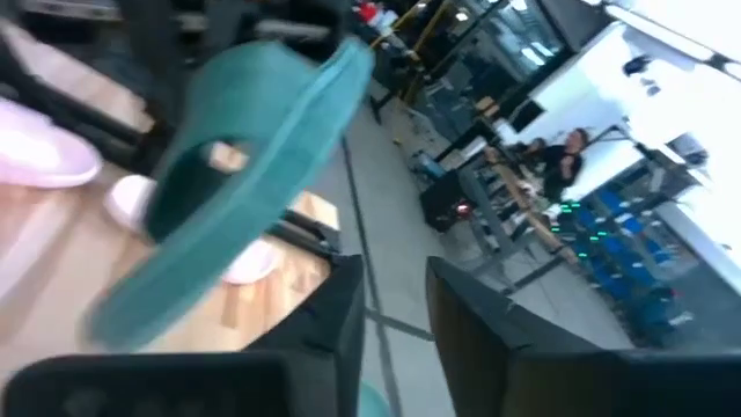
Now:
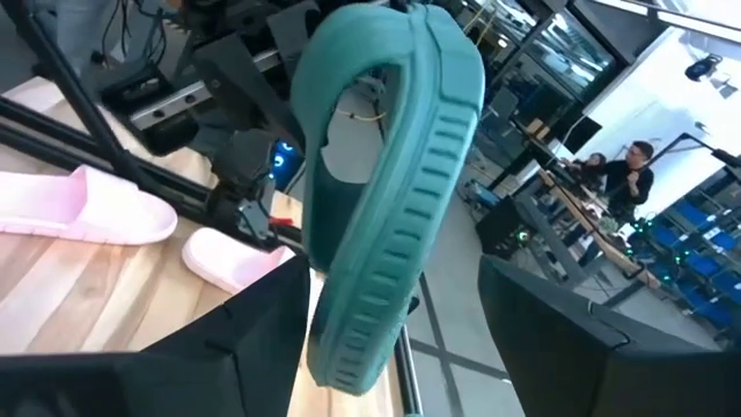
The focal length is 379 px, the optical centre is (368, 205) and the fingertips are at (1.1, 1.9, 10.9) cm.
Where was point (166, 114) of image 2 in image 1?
[65, 11]
